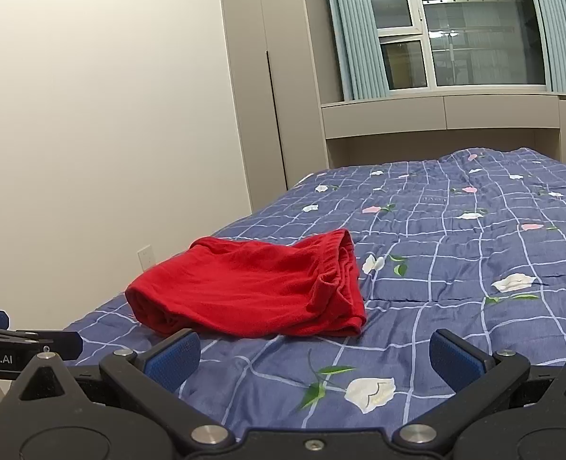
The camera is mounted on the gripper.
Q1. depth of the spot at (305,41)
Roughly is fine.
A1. ~182 centimetres

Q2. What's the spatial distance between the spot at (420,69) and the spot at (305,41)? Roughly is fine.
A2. ~92 centimetres

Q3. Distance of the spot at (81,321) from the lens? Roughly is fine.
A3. ~42 centimetres

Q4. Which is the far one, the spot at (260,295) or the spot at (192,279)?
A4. the spot at (192,279)

